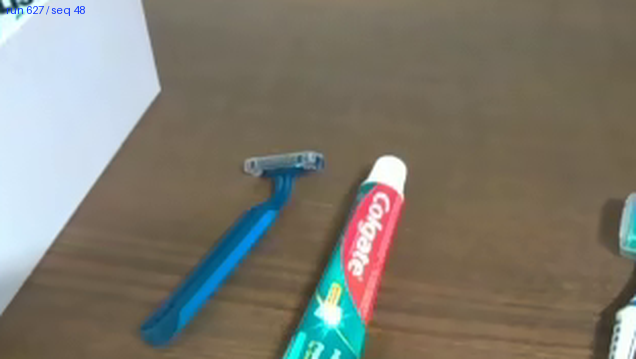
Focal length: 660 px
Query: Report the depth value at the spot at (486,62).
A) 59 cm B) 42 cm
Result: B)
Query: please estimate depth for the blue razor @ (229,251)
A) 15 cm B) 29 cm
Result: B)
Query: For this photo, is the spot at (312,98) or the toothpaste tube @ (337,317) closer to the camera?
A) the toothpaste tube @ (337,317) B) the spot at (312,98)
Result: A)
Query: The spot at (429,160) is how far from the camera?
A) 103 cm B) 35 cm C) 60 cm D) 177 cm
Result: B)
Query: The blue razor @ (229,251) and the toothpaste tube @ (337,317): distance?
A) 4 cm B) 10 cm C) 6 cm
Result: C)
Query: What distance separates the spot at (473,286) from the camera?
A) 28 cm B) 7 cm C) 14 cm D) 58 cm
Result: A)
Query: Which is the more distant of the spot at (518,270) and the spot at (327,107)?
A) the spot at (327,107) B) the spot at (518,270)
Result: A)
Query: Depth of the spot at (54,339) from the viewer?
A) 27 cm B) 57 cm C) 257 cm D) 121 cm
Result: A)
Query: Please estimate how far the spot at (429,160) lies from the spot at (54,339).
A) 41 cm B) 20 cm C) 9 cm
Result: B)
